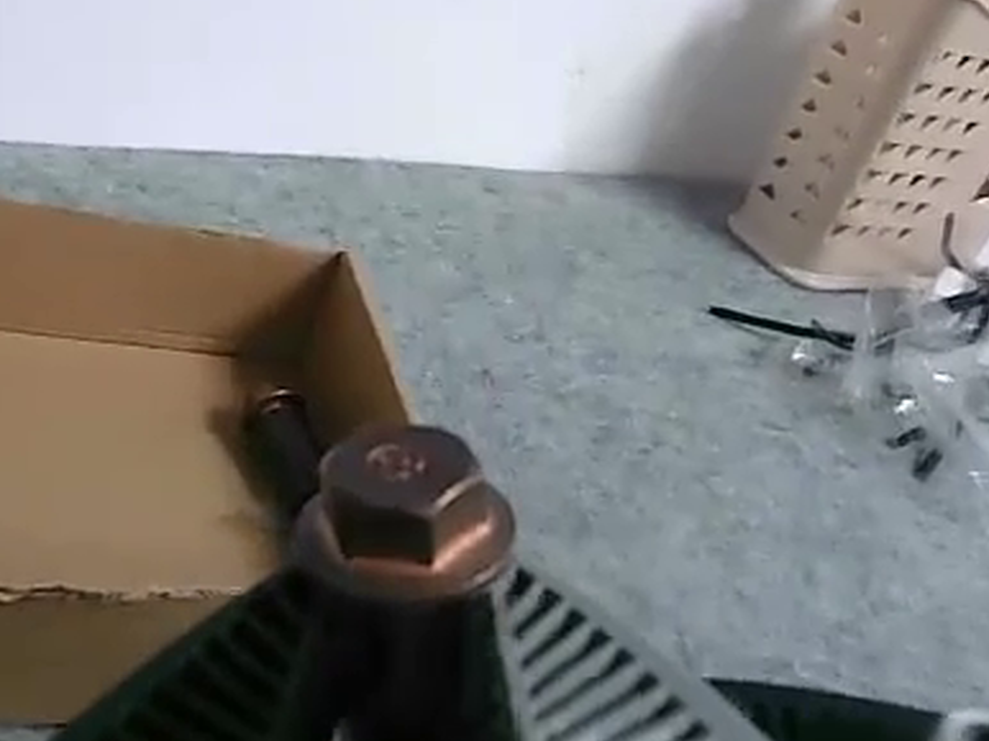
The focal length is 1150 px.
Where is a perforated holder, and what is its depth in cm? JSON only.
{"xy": [936, 93], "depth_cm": 57.5}
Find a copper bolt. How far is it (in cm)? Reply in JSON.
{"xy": [406, 506], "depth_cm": 11.2}
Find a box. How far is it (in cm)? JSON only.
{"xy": [3, 429], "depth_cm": 32.4}
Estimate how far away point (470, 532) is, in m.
0.119
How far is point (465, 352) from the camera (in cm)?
46.7
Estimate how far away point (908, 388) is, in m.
0.547
